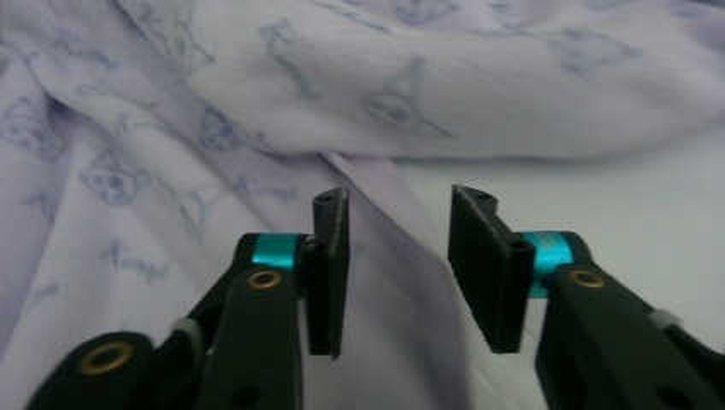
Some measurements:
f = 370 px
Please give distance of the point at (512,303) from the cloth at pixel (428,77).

Straight line: 8 cm.

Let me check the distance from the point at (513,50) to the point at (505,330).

Roughly 9 cm in a straight line.

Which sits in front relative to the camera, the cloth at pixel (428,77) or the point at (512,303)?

The point at (512,303) is nearer.

